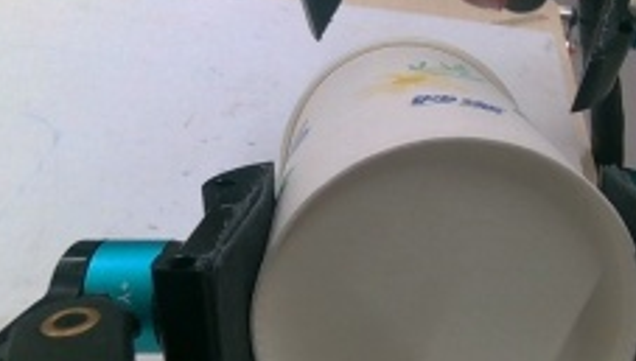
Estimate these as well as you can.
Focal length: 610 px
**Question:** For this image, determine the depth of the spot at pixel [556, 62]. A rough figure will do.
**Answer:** 44cm

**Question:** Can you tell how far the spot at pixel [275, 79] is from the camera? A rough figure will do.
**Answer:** 41cm

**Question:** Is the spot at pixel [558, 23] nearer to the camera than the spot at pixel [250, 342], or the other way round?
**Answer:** the spot at pixel [250, 342]

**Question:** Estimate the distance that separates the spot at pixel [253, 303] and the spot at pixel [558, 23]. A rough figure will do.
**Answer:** 48cm

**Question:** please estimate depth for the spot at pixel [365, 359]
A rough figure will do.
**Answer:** 8cm

